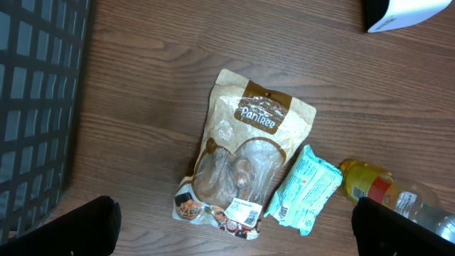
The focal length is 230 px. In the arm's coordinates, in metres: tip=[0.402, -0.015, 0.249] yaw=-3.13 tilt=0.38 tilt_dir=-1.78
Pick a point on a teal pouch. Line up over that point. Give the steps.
Teal pouch: at (313, 180)
Going straight down, the gripper lands at: (213, 139)
Gap right in the picture ~ 0.147 m
Gap up in the picture ~ -0.061 m
Picture right, in the arm's axes = (cos(yaw), sin(yaw)) = (cos(-3.13), sin(-3.13)) = (-1.000, -0.012)
Picture up, in the arm's axes = (-sin(yaw), cos(yaw)) = (0.012, -1.000)
Move = gap right * picture right + gap up * picture up = 0.147 * (-1.000, -0.012) + (-0.061) * (0.012, -1.000) = (-0.148, 0.059) m
Goal = tip + move = (0.402, -0.015) + (-0.148, 0.059) = (0.254, 0.044) m
Length of the move = sqrt((-0.148)**2 + 0.059**2) = 0.159 m
Lined up before moving (within 0.02 m)? 0.159 >= 0.02, so no
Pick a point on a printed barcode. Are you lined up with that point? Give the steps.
Printed barcode: at (356, 191)
Going straight down, the gripper lands at: (213, 139)
Gap right in the picture ~ 0.196 m
Gap up in the picture ~ -0.069 m
Picture right, in the arm's axes = (cos(yaw), sin(yaw)) = (cos(-3.13), sin(-3.13)) = (-1.000, -0.012)
Picture up, in the arm's axes = (-sin(yaw), cos(yaw)) = (0.012, -1.000)
Move = gap right * picture right + gap up * picture up = 0.196 * (-1.000, -0.012) + (-0.069) * (0.012, -1.000) = (-0.197, 0.067) m
Goal = tip + move = (0.402, -0.015) + (-0.197, 0.067) = (0.205, 0.052) m
Length of the move = sqrt((-0.197)**2 + 0.067**2) = 0.208 m
Lined up (within 0.02 m)? 0.208 >= 0.02, so no
